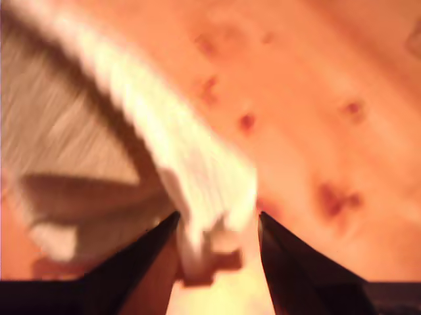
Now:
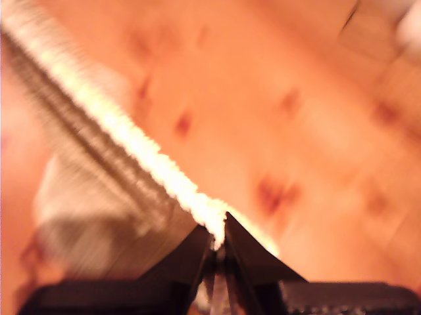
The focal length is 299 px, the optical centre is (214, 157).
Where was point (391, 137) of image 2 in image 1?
out of view
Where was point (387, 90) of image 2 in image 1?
out of view
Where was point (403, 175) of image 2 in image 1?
out of view
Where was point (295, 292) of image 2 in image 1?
on the gripper
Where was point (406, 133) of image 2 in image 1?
out of view
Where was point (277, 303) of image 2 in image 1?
on the gripper
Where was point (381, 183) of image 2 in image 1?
out of view
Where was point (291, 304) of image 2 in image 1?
on the gripper
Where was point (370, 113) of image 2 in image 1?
out of view
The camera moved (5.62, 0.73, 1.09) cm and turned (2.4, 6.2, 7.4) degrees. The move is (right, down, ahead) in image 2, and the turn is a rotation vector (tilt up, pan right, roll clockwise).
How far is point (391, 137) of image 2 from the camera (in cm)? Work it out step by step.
Same point in image 1: out of view, so can't triangulate
Depth by eye ≈ 41.6 cm
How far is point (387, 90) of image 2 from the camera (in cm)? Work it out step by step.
Same point in image 1: out of view, so can't triangulate
Depth by eye ≈ 45.1 cm
